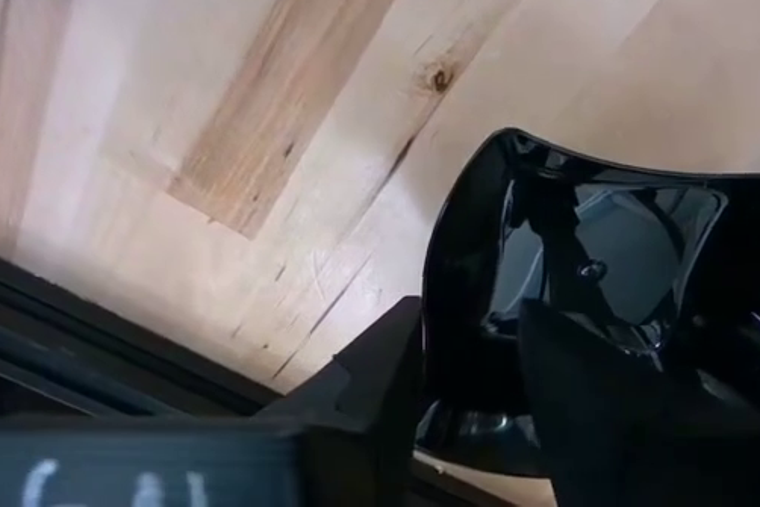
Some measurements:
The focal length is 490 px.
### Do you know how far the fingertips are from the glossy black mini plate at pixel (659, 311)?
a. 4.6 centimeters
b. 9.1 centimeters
a

